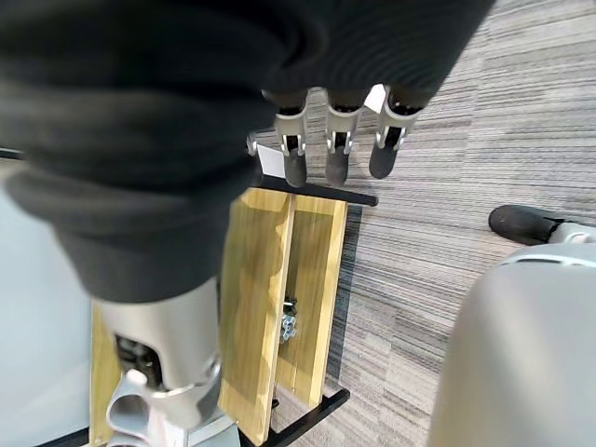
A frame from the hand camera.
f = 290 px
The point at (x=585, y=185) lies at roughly 47.9 centimetres from the camera.
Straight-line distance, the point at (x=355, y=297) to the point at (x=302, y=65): 77.9 centimetres.
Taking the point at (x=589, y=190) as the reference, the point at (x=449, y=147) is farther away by 15.3 centimetres.
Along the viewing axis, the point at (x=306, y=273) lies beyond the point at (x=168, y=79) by 73.8 centimetres.
